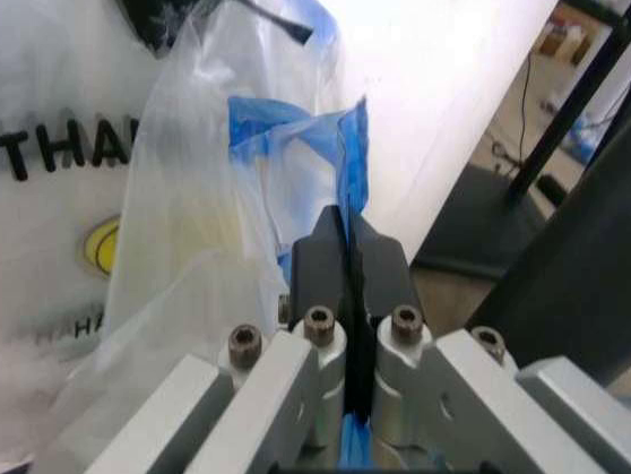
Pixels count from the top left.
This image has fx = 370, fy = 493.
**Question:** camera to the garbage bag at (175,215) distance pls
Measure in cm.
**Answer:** Looks like 29.9 cm.

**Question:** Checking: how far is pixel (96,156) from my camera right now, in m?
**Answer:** Maybe 0.248 m.

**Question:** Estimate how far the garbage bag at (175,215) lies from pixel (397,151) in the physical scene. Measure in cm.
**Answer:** Roughly 30.1 cm in a straight line.

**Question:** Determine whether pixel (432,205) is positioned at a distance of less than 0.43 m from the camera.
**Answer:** no

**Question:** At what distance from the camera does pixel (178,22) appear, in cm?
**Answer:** It's 22.2 cm away.

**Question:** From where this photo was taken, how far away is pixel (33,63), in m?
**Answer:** Its depth is about 0.200 m.

